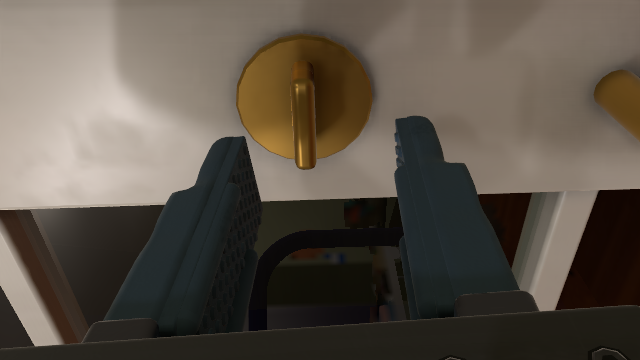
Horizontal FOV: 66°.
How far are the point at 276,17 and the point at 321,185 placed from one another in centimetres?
7.4

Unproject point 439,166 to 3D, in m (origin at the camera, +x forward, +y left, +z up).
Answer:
(0.116, -0.028, 0.003)

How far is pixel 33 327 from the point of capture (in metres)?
0.270

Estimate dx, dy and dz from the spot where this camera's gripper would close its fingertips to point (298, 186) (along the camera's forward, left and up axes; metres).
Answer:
(0.058, 0.011, -0.007)

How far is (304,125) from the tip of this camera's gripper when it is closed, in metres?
0.021

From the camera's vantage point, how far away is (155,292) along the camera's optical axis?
3.62 inches

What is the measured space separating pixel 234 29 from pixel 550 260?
19.1 cm

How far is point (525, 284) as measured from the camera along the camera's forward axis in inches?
10.57

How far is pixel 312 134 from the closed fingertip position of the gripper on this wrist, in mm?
21

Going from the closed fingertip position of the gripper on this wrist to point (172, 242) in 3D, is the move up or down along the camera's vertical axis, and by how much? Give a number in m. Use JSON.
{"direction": "down", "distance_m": 0.018}

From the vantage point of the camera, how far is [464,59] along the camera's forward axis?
0.181 metres

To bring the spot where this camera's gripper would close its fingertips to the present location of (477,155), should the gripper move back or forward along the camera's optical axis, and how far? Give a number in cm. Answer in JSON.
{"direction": "forward", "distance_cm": 5.1}

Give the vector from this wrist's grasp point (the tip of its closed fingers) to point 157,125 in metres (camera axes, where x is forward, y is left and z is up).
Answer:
(0.040, 0.066, 0.017)

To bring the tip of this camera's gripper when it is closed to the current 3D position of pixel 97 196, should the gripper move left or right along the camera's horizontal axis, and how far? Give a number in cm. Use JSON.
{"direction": "left", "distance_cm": 9.8}

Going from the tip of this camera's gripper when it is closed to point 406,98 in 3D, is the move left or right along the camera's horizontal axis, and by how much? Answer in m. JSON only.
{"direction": "right", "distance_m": 0.032}

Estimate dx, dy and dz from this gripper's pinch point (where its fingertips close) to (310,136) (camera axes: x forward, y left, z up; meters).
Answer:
(0.017, 0.005, 0.011)

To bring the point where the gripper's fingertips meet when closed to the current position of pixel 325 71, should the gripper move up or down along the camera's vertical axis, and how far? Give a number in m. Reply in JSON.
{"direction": "up", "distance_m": 0.035}

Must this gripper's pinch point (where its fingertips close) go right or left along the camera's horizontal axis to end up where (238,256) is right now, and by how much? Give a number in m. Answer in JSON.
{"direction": "left", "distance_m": 0.023}

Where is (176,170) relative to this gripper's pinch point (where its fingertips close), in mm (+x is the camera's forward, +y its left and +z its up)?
(52, 62, 0)

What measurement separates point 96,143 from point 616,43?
20.3cm
